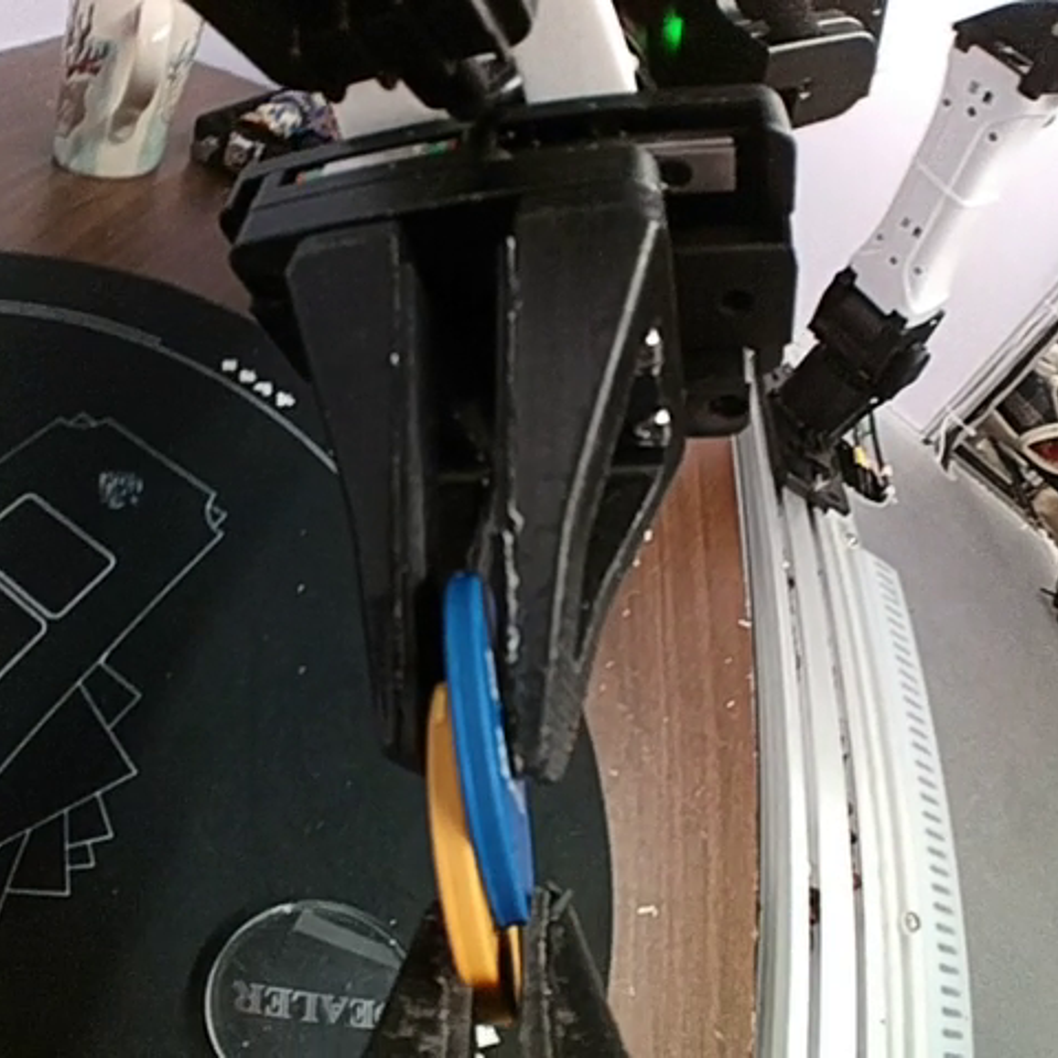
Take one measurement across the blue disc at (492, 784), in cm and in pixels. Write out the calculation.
True size: about 4.3 cm
Edge pixels: (458, 577), (516, 924)
Size in pixels = sqrt((516 - 458)^2 + (924 - 577)^2) = 352 px
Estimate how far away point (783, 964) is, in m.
0.245
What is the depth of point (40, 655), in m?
0.200
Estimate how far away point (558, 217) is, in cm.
9.4
